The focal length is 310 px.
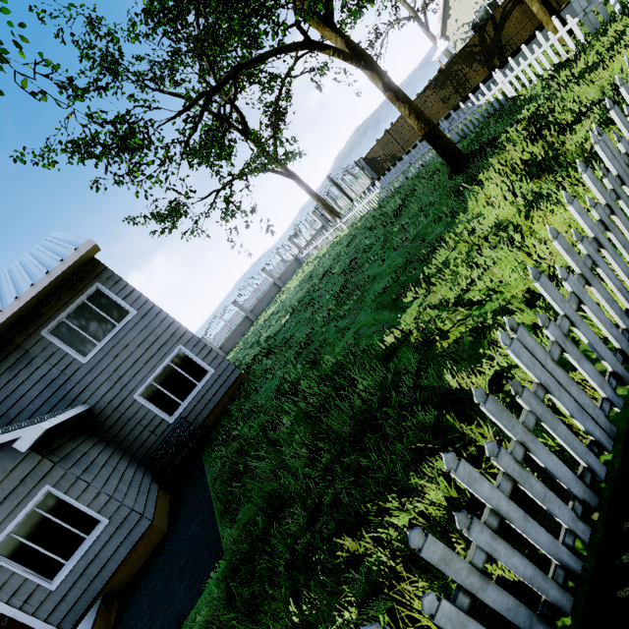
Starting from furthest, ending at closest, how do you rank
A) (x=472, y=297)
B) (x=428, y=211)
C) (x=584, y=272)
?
(x=428, y=211) > (x=472, y=297) > (x=584, y=272)

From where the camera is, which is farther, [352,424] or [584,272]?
[352,424]

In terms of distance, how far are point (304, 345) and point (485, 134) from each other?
7.76m

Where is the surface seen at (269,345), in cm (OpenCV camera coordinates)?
(-171, 118, 1202)

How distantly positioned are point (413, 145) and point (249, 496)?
2613 centimetres

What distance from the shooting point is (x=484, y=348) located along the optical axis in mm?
3221

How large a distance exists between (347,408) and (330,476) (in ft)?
3.01

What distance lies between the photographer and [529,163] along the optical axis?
205 inches

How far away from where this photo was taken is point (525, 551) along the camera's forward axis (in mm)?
1901

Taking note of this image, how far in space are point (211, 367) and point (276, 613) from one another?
8173 mm

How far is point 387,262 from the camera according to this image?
7.67m

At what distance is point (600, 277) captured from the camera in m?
2.71

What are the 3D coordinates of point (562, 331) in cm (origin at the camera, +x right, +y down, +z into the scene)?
(153, 11, 194)

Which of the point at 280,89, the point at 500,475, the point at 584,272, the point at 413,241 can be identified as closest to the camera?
the point at 500,475

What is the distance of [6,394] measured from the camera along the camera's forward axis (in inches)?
327

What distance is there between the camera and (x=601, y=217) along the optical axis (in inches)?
90.7

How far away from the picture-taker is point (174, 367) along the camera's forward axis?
9.97 meters

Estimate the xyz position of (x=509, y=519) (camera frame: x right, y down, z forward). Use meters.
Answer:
(0.97, 1.02, 1.56)

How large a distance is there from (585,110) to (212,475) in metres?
9.99

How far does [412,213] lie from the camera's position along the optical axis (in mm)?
9086

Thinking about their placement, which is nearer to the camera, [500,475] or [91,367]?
[500,475]

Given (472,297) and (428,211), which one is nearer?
(472,297)

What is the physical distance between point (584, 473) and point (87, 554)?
329 inches
